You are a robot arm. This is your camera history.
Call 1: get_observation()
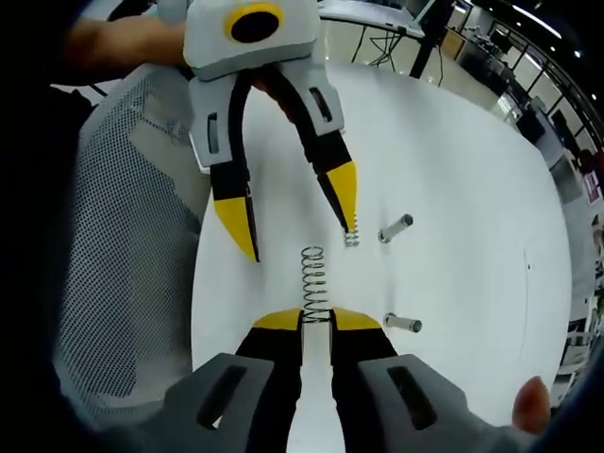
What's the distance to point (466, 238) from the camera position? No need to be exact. 9 in.
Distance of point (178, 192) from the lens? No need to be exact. 8 in.
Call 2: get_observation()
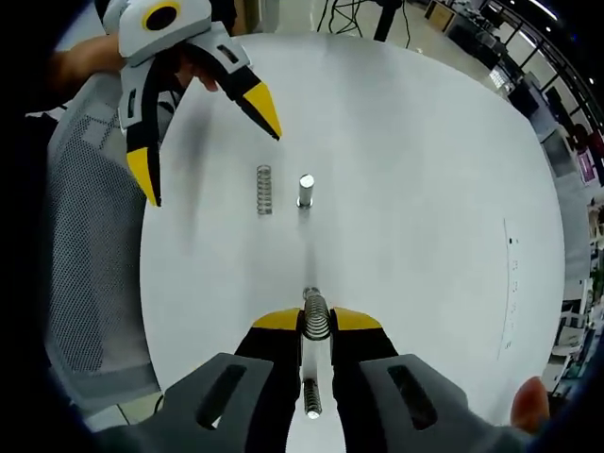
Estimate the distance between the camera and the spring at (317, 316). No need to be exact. 4 in.
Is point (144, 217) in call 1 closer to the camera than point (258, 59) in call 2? Yep.
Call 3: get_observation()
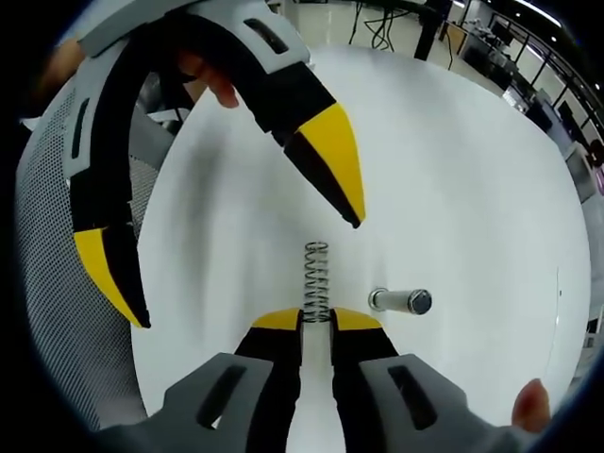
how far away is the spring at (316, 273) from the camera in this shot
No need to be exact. 5 in.
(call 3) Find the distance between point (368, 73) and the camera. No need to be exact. 9 in.
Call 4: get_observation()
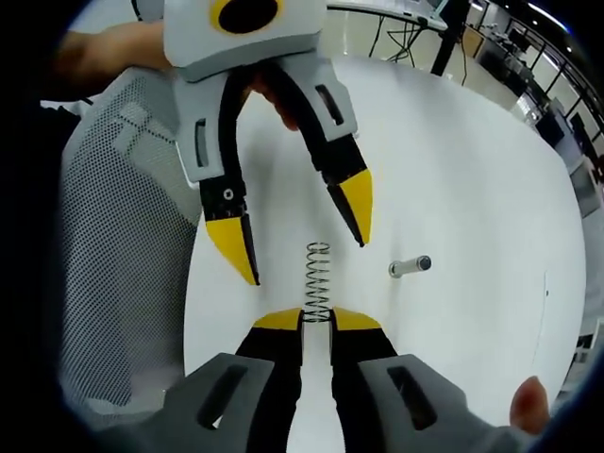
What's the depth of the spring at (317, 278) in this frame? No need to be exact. 7 in.
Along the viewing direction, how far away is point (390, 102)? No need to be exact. 10 in.
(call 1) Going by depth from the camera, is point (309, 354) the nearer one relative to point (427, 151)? Yep.
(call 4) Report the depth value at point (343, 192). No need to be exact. 4 in.
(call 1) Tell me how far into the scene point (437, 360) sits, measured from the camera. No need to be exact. 7 in.
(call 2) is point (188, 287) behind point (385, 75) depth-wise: Nope.
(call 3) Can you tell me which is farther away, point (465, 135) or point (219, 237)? Point (465, 135).
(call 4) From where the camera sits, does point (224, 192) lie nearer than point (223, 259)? Yep.
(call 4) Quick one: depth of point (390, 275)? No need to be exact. 7 in.
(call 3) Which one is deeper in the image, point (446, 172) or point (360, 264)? Point (446, 172).
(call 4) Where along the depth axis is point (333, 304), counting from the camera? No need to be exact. 7 in.
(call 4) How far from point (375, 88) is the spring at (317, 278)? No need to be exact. 12 in.
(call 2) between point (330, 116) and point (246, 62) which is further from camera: Point (330, 116).
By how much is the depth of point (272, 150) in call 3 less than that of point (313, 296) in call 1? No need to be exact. 1 in.
